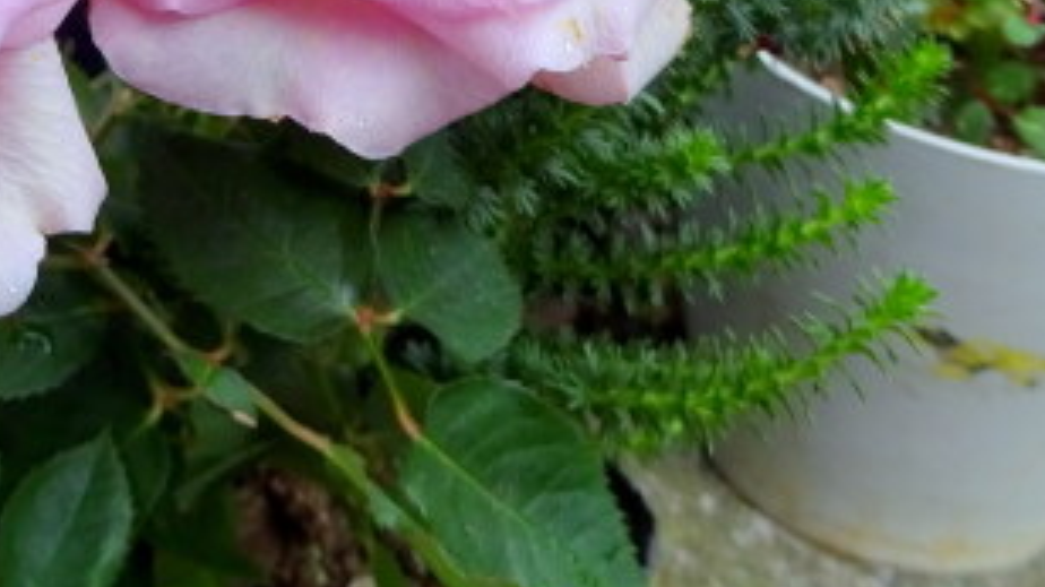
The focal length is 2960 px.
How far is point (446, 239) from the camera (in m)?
0.504
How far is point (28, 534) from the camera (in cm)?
52.0
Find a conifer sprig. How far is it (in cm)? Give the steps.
Location: (710, 371)
Edges: (517, 378), (914, 327)
Span in pixels = √((914 - 517)² + (378 - 327)²) = 400 px
Actual span ≈ 7.3 cm
Distance from the camera = focal length × actual span / span in pixels = 2960 × 7.3 / 400 = 54.0 cm
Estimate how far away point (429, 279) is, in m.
0.500
